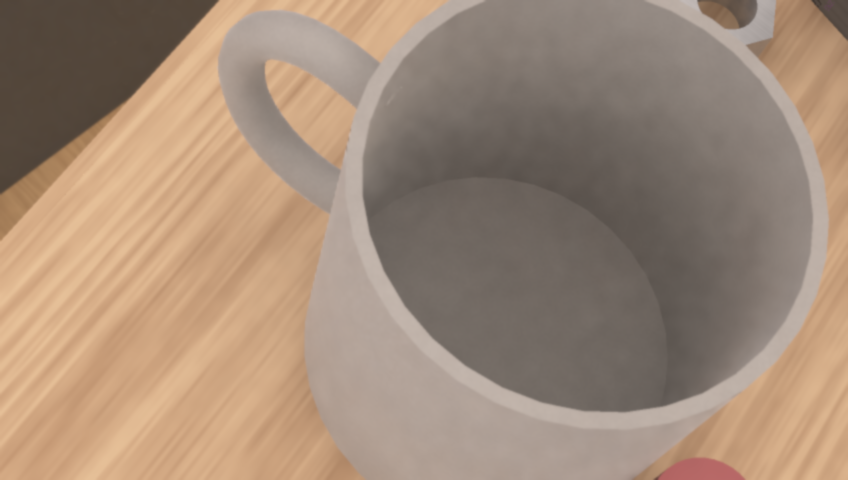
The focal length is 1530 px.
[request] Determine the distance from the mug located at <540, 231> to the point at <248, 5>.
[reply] 9.4 cm
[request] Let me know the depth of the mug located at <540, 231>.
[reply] 37.2 cm
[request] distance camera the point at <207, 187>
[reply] 36.8 cm
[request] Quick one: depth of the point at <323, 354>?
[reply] 32.5 cm
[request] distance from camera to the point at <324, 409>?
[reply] 34.3 cm
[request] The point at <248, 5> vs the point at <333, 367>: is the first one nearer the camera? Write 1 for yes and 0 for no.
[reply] 0
